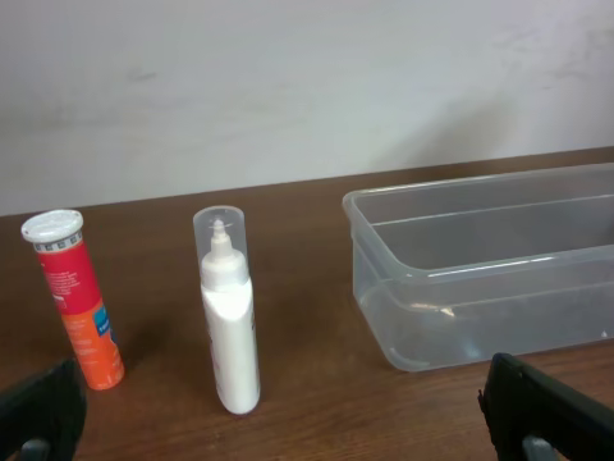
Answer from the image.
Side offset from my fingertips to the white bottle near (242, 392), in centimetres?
3.0 cm left or so.

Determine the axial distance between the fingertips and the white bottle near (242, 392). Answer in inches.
5.2 in along the approach axis.

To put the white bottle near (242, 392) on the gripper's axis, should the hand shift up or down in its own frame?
It's down in the gripper's frame.

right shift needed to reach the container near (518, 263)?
Yes

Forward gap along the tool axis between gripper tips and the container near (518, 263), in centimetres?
Still 16.1 cm.

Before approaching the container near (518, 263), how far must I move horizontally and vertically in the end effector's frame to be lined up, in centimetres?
The gripper should go 15.0 cm right and 6.4 cm down.

